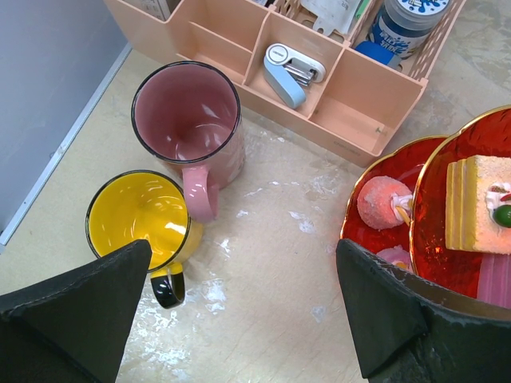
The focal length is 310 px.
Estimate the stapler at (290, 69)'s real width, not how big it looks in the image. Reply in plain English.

About 5.5 centimetres across.

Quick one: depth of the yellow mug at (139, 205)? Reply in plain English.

The yellow mug at (139, 205) sits about 32.4 centimetres away.

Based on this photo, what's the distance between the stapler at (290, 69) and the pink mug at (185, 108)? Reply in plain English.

About 11.8 centimetres apart.

